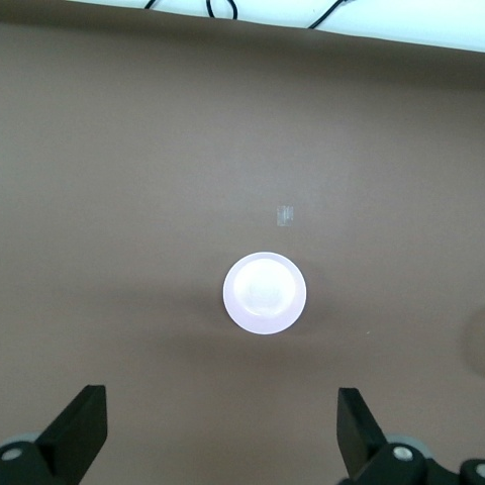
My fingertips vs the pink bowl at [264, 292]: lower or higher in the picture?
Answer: lower
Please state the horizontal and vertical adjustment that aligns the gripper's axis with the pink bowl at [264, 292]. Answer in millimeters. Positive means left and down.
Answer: [-33, 45]
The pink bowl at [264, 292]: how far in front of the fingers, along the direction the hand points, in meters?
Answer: 0.431
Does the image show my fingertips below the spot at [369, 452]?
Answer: no
